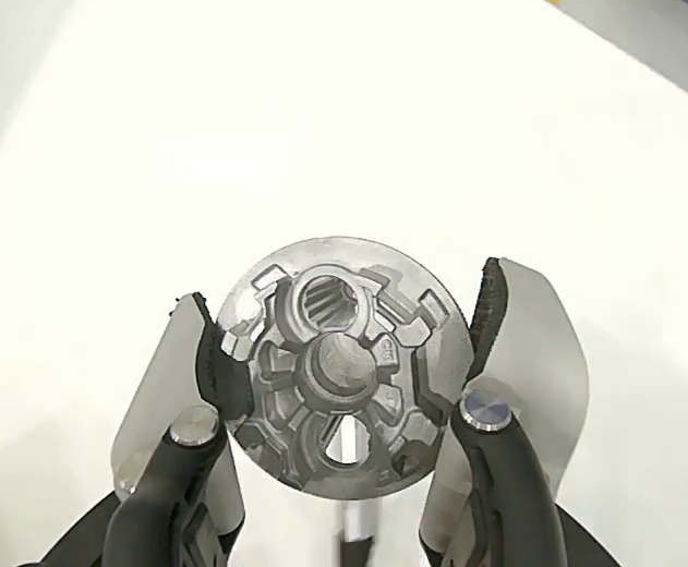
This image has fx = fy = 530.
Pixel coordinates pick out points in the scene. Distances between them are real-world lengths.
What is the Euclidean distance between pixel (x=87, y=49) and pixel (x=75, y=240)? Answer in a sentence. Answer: The straight-line distance between pixel (x=87, y=49) and pixel (x=75, y=240) is 121 millimeters.
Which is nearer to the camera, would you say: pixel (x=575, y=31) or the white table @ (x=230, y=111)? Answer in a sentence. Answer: Of pixel (x=575, y=31) and the white table @ (x=230, y=111), nearest the camera position is pixel (x=575, y=31).
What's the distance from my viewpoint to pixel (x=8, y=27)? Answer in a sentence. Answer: The z-distance from the camera to pixel (x=8, y=27) is 1320 millimeters.
